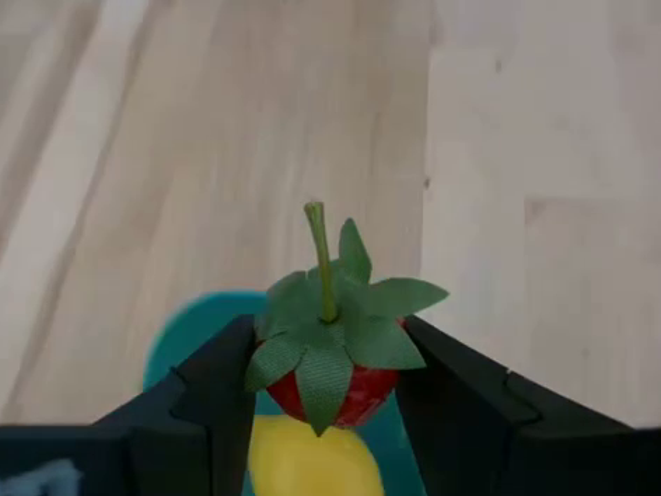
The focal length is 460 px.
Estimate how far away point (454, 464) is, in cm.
7.3
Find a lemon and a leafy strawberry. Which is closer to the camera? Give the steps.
Lemon: at (310, 468), depth ≈ 15.5 cm
Leafy strawberry: at (335, 349), depth ≈ 8.2 cm
Compare the depths: 8.2 < 15.5
Closer: leafy strawberry
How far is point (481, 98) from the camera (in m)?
0.24
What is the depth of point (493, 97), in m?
0.24
